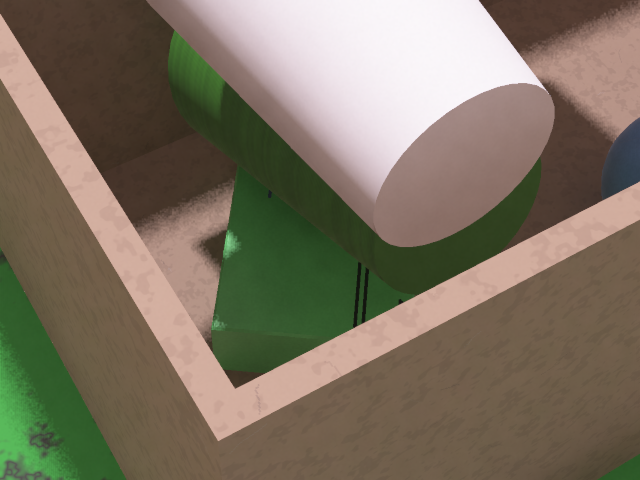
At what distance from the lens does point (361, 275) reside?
393 millimetres

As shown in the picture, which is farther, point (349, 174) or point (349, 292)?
point (349, 292)

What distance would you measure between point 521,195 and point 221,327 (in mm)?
105

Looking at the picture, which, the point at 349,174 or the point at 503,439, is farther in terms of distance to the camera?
the point at 503,439

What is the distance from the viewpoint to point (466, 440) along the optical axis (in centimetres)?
28.1

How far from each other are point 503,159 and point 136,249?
0.308 feet

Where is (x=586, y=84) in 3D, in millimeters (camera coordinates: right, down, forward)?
(108, -63, 482)

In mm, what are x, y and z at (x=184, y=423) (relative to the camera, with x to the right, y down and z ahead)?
(-26, 36, 230)

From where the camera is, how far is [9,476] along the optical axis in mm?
381

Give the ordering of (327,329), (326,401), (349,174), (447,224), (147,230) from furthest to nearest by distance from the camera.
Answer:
(147,230) → (327,329) → (447,224) → (349,174) → (326,401)

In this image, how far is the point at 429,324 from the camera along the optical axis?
0.220 metres

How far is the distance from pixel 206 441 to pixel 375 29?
9.8 cm

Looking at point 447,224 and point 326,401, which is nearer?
point 326,401

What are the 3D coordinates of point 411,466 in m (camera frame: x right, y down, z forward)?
(0.021, 0.052, 0.273)

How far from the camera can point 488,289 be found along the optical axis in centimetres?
22.5

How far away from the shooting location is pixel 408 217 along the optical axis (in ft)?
0.892

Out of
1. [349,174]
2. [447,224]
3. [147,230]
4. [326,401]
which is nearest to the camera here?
[326,401]

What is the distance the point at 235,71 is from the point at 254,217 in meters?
0.123

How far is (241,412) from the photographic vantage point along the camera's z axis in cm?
20.9

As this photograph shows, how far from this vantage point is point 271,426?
21.3 cm

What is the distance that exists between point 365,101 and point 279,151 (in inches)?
3.53

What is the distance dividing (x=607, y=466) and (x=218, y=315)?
13.4 centimetres

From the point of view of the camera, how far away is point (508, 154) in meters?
0.276
